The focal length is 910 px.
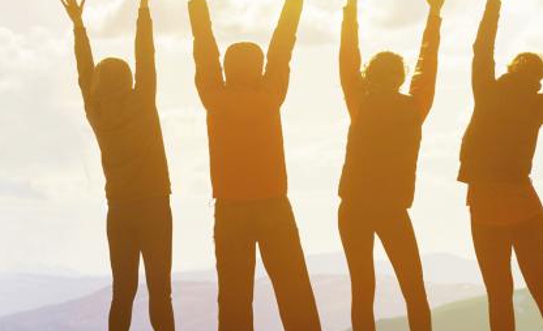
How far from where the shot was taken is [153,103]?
9779 millimetres

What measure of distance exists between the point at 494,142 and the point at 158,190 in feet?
11.6

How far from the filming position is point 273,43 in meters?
9.17

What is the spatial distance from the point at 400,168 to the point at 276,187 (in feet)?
4.14

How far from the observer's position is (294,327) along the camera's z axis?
911 cm

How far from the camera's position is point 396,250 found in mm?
8936

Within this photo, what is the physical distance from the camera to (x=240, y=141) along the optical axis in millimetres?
8977

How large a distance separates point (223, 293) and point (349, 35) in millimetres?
2926

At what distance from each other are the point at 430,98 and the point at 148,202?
10.3 feet

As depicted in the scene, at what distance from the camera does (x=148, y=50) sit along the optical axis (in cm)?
967

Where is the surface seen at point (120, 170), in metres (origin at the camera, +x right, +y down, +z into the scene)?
(-1.60, 0.05, 9.76)

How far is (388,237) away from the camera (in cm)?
894

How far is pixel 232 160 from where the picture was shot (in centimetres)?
897

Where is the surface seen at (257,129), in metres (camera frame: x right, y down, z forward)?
(-0.13, -0.35, 8.99)

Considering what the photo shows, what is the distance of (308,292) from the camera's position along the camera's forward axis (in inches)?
363

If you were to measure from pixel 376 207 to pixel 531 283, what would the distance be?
74.7 inches

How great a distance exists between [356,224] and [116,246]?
2.58m

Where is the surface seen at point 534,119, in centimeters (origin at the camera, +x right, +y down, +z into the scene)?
(276, -49, 946)
